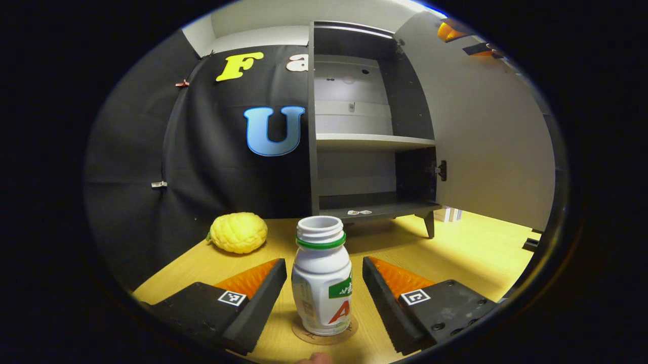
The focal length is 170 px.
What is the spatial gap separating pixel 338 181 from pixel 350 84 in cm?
48.7

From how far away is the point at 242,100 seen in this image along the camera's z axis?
653 millimetres

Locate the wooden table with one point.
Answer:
(471, 252)

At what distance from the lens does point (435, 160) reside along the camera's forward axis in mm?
365

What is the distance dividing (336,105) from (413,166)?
1.276 ft

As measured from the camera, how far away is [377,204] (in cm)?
43.2

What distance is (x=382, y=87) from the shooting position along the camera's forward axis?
1.961ft

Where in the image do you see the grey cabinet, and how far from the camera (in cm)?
(362, 142), 35.0 cm

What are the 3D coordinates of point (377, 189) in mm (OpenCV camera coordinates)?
(213, 28, 601)

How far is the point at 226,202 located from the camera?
68.0 cm

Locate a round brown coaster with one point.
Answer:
[324, 335]

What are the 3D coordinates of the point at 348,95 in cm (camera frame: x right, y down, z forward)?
(10.7, -41.7, 58.0)

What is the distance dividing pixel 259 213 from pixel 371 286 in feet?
2.31

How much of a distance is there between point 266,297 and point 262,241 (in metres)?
0.35

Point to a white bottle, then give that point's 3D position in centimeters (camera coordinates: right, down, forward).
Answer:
(323, 283), at (0.1, 8.9, 10.4)

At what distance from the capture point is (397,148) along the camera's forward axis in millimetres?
456

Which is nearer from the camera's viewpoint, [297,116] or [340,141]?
[340,141]

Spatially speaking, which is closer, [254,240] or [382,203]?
[254,240]

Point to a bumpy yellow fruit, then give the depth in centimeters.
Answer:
(238, 233), 34.8 centimeters

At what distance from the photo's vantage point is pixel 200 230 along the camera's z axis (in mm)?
655

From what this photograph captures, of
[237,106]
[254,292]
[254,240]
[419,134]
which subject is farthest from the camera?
[237,106]

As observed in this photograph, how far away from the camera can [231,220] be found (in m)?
0.37
